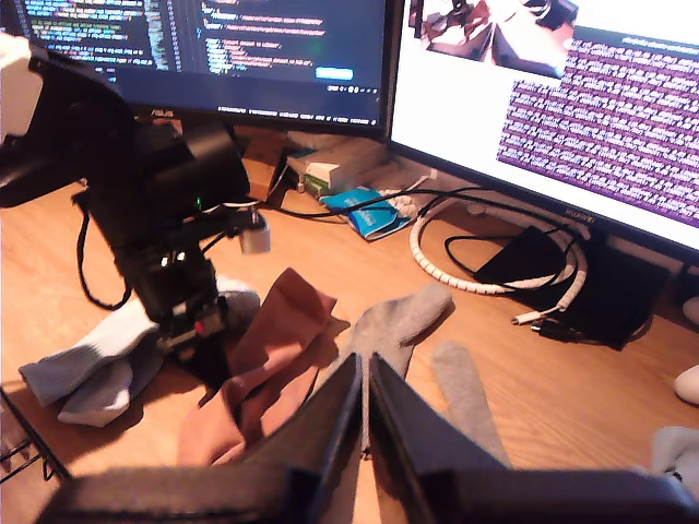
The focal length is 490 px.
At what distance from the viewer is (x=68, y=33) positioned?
2.192 ft

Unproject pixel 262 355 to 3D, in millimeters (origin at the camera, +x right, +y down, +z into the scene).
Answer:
(-93, 90, 488)

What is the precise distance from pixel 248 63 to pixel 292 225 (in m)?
0.22

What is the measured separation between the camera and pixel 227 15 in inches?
24.57

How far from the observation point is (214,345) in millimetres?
409

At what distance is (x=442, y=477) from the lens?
61 mm

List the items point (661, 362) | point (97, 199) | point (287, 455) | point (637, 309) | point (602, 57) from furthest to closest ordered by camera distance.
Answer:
1. point (637, 309)
2. point (661, 362)
3. point (602, 57)
4. point (97, 199)
5. point (287, 455)

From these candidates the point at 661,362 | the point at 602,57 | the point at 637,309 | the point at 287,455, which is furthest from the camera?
the point at 637,309

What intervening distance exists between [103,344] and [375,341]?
271 millimetres

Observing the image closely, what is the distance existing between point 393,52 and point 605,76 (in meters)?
0.26

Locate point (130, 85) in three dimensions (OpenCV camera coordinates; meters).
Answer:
(-0.318, -0.252, 0.699)

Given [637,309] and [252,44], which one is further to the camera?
[252,44]

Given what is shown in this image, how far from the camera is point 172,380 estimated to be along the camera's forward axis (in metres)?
0.49

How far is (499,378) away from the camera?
0.50 meters

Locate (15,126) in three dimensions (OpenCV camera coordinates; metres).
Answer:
(-0.204, -0.083, 0.296)

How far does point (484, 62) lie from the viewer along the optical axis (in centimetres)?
53.9

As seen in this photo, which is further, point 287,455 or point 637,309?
point 637,309

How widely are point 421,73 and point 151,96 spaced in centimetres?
38.4

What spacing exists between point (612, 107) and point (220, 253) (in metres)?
0.49

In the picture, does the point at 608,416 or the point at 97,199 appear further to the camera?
the point at 608,416

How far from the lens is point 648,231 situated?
0.49 m

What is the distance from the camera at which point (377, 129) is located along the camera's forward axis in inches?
26.60

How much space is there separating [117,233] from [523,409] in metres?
0.38
